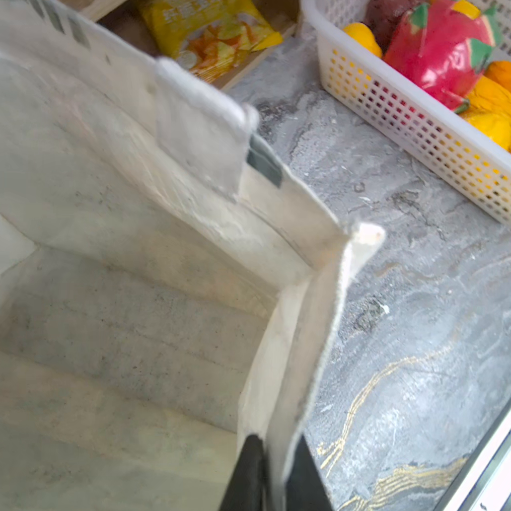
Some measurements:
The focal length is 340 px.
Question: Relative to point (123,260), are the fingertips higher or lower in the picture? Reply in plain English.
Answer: The fingertips are lower in the picture.

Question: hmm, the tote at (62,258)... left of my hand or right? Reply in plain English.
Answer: Pretty sure it's left.

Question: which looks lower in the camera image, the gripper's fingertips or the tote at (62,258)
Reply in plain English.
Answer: In the camera image, the gripper's fingertips appear lower than the tote at (62,258).

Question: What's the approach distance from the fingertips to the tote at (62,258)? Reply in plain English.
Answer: 8.9 inches from the fingertips.

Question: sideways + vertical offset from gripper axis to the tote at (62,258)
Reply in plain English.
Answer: It's 7.7 inches to the left and 2.3 inches down in the gripper's frame.

